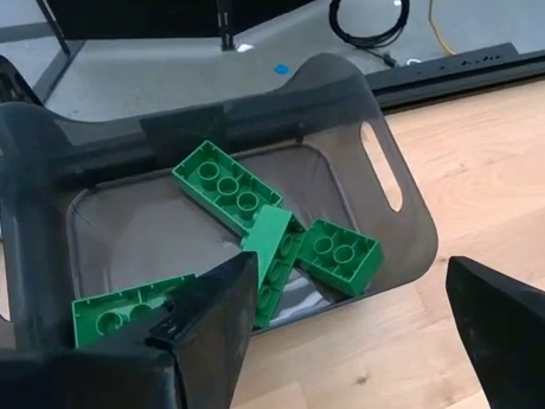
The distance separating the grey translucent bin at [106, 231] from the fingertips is 19.8 centimeters.
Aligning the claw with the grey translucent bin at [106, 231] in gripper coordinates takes 14.7 centimeters to the left and 3.9 centimeters down.
